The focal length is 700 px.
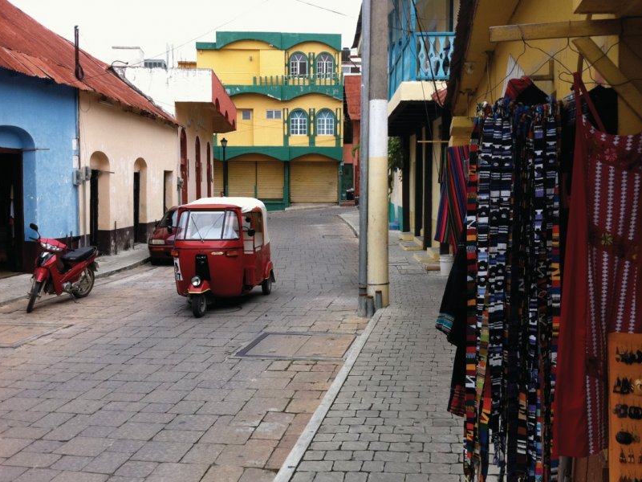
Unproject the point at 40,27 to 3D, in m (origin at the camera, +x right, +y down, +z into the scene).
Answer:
(-8.11, -6.16, 20.48)

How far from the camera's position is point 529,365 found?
3.42 m

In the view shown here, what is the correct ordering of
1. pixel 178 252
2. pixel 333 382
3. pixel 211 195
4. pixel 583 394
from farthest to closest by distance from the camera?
1. pixel 211 195
2. pixel 178 252
3. pixel 333 382
4. pixel 583 394

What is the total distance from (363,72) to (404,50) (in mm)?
4387

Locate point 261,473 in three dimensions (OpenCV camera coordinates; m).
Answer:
(-0.43, 1.66, 5.02)

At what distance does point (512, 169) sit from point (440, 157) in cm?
1263

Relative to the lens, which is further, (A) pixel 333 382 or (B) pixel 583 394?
(A) pixel 333 382

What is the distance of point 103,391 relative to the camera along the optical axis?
22.9ft

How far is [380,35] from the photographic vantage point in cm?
1071

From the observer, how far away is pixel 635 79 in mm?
3334

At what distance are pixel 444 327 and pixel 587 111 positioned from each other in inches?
50.4

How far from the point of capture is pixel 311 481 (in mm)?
4643

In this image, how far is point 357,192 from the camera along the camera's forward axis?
1941 inches

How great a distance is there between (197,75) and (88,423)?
71.6 feet

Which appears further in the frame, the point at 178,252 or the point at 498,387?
the point at 178,252

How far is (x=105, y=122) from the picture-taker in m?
19.0

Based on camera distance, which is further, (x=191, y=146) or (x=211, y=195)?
(x=211, y=195)

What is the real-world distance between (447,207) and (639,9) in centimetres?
196

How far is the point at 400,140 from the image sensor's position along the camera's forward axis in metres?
24.9

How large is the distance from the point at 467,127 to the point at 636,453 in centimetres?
480

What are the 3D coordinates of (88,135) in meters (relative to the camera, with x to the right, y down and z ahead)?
(-5.81, -2.64, 17.69)

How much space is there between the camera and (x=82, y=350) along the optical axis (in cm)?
875

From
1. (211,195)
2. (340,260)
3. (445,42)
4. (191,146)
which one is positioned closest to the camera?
(445,42)
